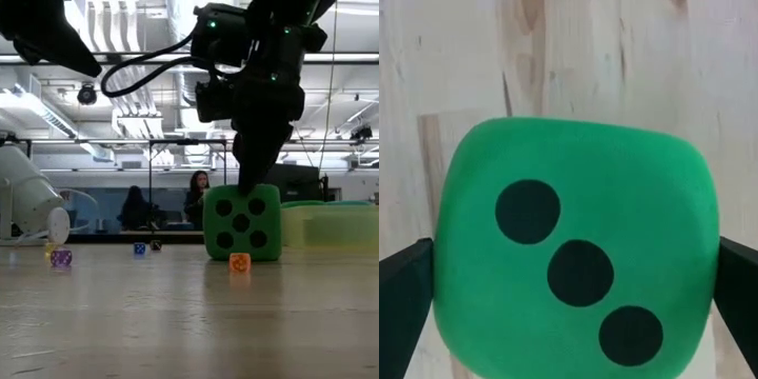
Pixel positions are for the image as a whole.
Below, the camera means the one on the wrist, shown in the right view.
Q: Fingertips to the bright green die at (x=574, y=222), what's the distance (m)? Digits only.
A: 0.020
